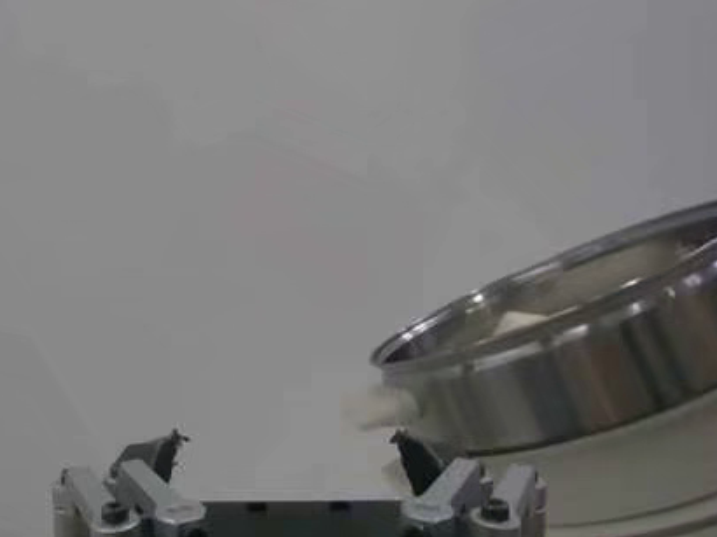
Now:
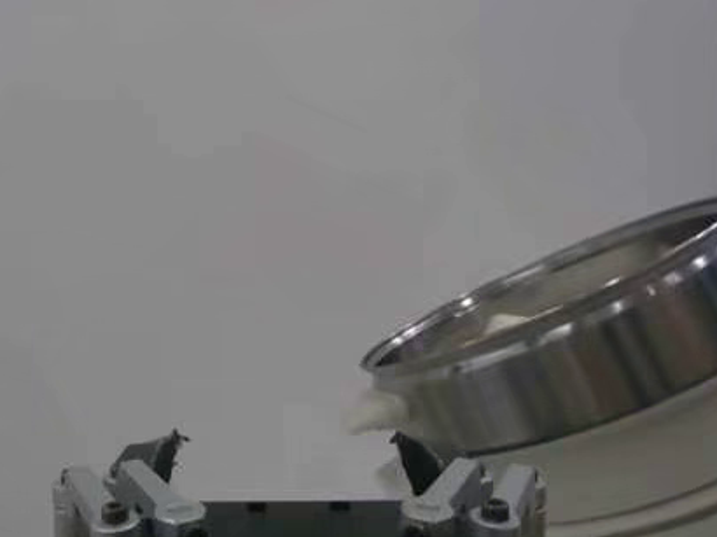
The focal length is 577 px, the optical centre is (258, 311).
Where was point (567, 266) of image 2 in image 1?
[582, 264]
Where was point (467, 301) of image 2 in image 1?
[479, 297]
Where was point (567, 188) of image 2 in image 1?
[578, 185]
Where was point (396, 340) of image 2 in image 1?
[405, 335]
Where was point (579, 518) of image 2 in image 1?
[591, 520]
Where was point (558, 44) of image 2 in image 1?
[573, 39]
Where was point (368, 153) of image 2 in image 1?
[378, 146]
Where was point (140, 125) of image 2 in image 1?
[149, 114]
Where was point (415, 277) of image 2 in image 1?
[423, 273]
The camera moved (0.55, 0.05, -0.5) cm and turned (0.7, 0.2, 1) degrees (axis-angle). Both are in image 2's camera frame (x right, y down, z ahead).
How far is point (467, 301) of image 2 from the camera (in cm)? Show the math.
Same point in image 1: (479, 297)
Lens distortion: small
Corrected for the turn = (479, 297) rotated by (-0.7, -0.2, -1) degrees = (476, 300)
Disparity in x = 476 - 467 = 9 px, too small to triangulate
Estimated depth ≈ 56.7 cm
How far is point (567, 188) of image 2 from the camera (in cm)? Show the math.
Same point in image 1: (578, 185)
Lens distortion: small
Corrected for the turn = (578, 185) rotated by (-0.7, -0.2, -1) degrees = (572, 187)
Disparity in x = 572 - 567 = 5 px, too small to triangulate
Estimated depth ≈ 82.6 cm
